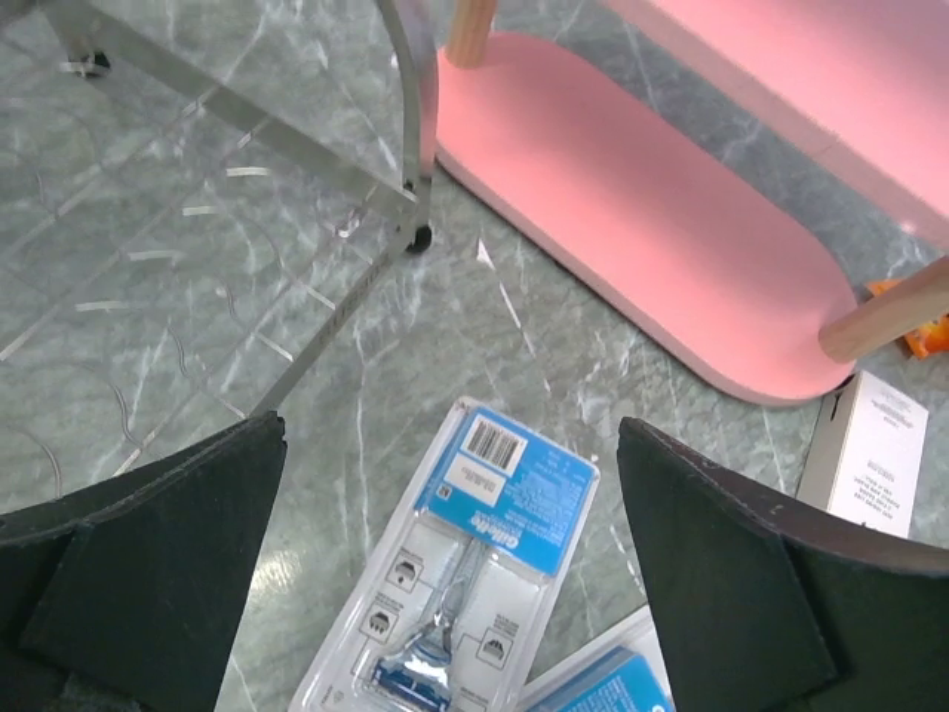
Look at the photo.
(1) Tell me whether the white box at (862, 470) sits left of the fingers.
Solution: no
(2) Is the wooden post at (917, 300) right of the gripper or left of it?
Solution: Hmm, right.
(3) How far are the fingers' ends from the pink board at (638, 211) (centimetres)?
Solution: The pink board at (638, 211) is 34.1 centimetres away.
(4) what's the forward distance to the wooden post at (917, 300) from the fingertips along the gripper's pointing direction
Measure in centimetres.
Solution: Approximately 17.1 centimetres.
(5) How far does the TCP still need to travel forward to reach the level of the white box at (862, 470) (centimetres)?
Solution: Looks like 10.6 centimetres.
